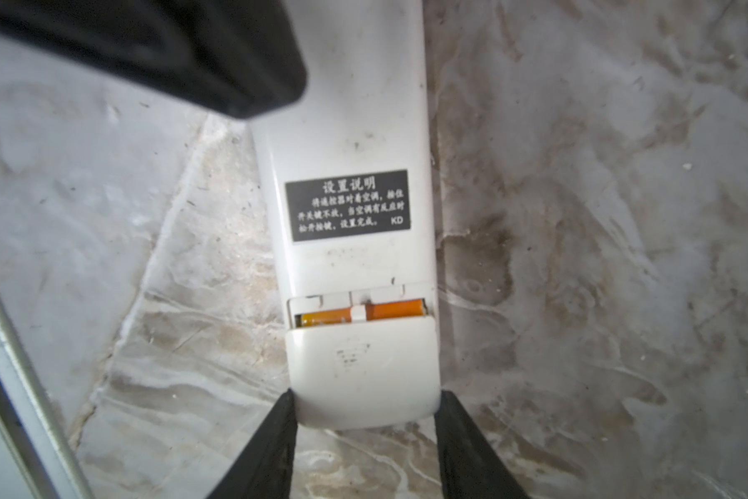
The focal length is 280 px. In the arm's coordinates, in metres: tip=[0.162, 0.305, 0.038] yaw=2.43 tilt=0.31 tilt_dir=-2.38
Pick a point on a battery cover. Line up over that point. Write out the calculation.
Battery cover: pixel (364, 366)
Where the gripper would land: (363, 407)
Offset right in the picture ≈ 0.000 m
Offset up in the picture ≈ 0.016 m
Picture right, in the arm's axes = (cos(yaw), sin(yaw)) = (cos(2.43), sin(2.43)) = (-0.757, 0.653)
Picture up, in the arm's axes = (-sin(yaw), cos(yaw)) = (-0.653, -0.757)
Move = offset right · picture right + offset up · picture up = 0.000 · (-0.757, 0.653) + 0.016 · (-0.653, -0.757) = (-0.010, -0.012) m
Target = tip + move = (0.162, 0.305) + (-0.010, -0.012) = (0.152, 0.293) m
Distance to move = √((-0.010)² + (-0.012)²) = 0.016 m
Lined up before moving (within 0.02 m)? 0.016 < 0.02, so yes
